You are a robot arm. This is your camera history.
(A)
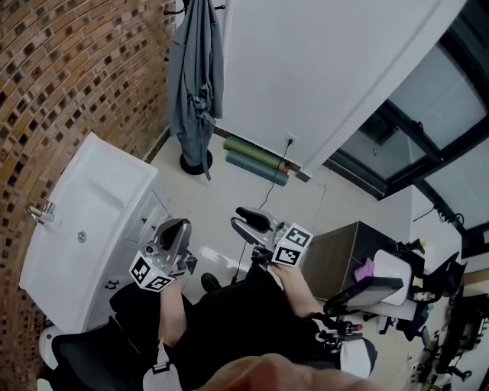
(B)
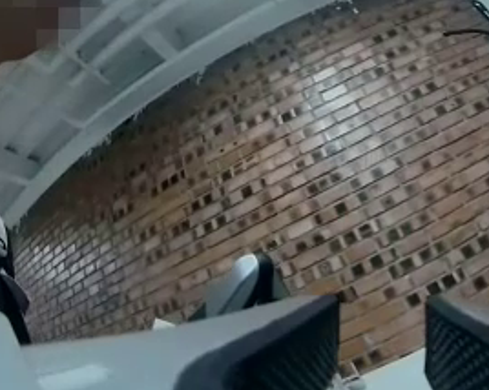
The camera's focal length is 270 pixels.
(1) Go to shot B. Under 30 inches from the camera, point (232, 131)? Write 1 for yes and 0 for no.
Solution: 0
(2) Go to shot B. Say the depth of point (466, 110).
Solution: Looks like 32.3 inches.
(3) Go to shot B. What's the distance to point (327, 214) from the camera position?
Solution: 41.7 inches from the camera.
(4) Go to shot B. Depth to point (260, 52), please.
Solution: Around 57.0 inches.
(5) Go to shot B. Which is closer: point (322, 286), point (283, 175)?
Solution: Point (322, 286), by the look of it.
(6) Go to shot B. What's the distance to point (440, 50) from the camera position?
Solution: Looks like 36.3 inches.
